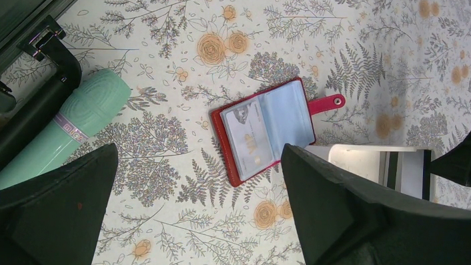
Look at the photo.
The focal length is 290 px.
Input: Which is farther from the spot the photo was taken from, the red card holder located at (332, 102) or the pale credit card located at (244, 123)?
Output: red card holder
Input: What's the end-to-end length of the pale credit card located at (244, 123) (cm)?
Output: 9.4
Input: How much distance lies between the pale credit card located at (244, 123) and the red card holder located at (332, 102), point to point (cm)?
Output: 15.4
